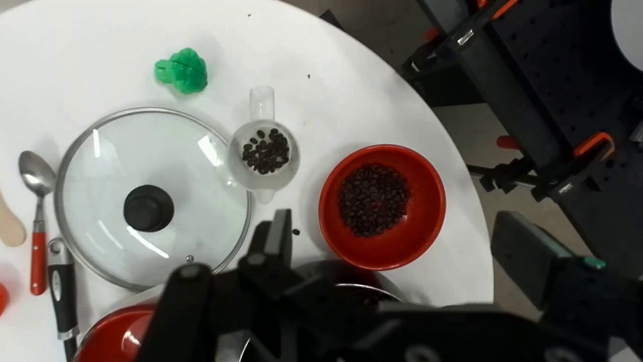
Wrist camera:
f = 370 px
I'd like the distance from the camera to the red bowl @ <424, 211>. 523 millimetres.
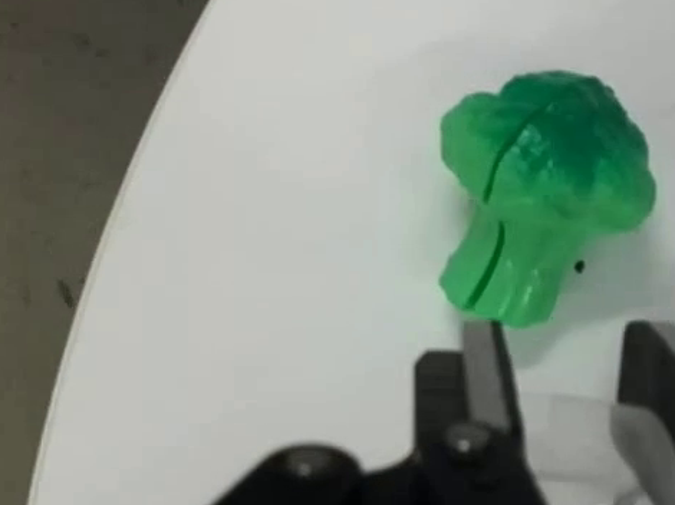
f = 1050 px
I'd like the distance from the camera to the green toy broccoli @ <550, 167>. 233 millimetres.
